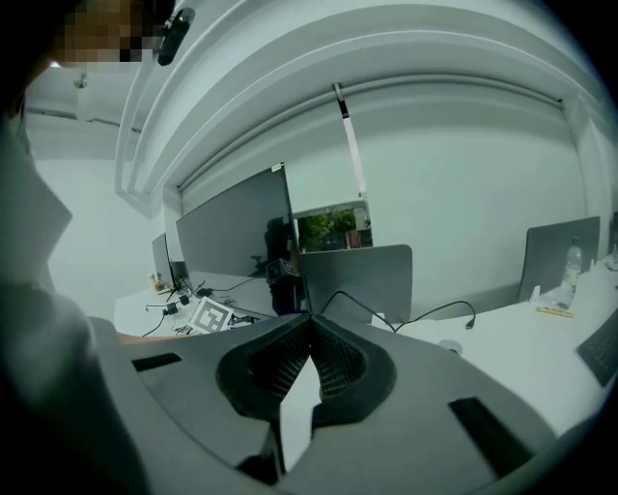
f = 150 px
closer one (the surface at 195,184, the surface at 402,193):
the surface at 402,193
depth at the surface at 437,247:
20.2in
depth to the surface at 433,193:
19.2in
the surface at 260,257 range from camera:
13.2in
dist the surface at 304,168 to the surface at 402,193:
18.9in
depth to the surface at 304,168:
27.7in
